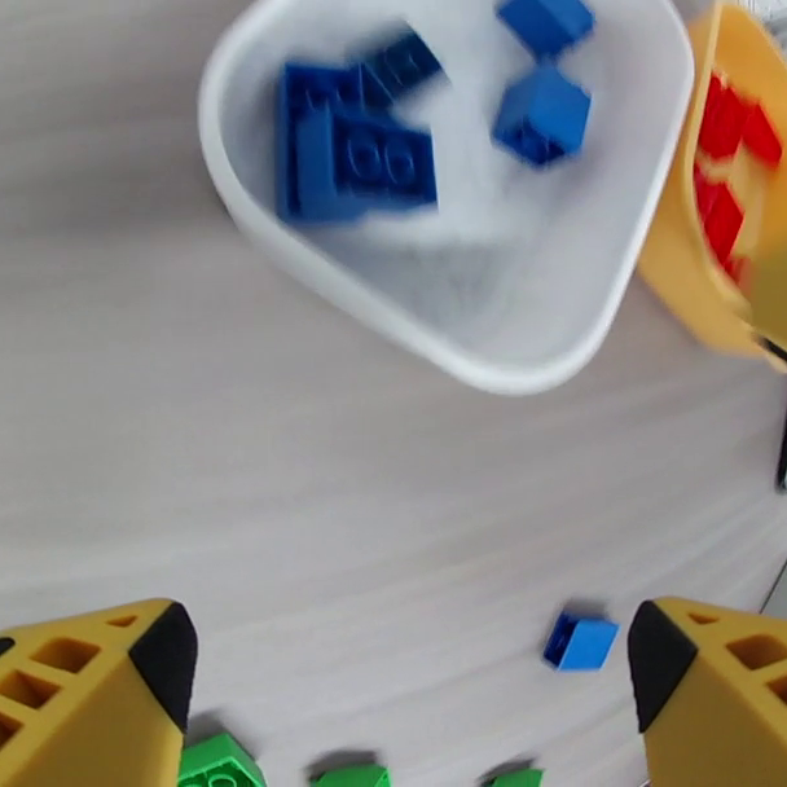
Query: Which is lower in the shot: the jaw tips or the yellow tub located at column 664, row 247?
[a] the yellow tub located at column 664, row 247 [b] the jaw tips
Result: b
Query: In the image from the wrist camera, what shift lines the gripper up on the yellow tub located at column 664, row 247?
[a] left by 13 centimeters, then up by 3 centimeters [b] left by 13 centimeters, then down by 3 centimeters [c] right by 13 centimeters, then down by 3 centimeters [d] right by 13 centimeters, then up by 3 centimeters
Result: d
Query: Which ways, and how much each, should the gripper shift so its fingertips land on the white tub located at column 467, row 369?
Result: Right by 2 centimeters, then up by 1 centimeter, then forward by 9 centimeters.
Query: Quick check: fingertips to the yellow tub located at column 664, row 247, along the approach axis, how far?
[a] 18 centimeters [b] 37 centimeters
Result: a
